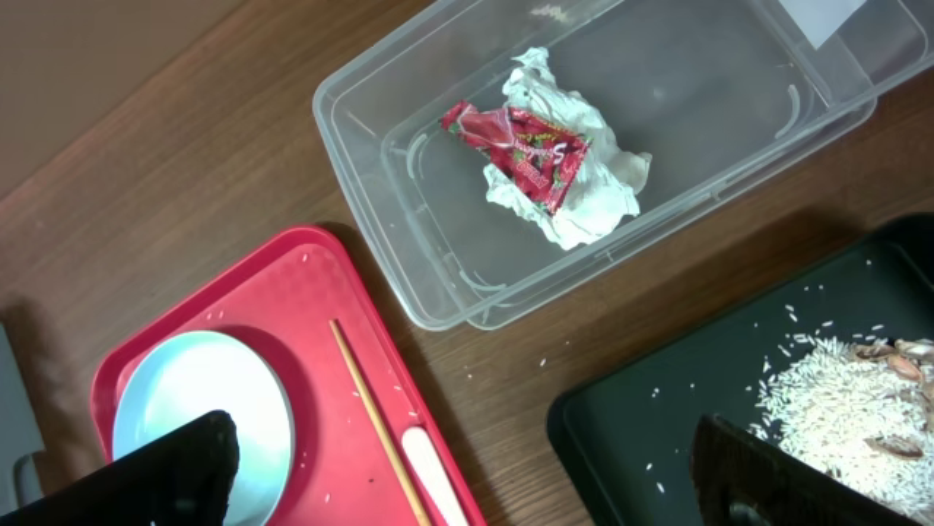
The Euclidean distance from the gripper fingertips to the red wrapper at (x=536, y=151) is 26 cm.
The sideways correction needed to align the end effector with the black tray at (x=618, y=430) is 11 cm to the right.
The approach depth from the fingertips to the black tray at (x=618, y=430) is about 18 cm.
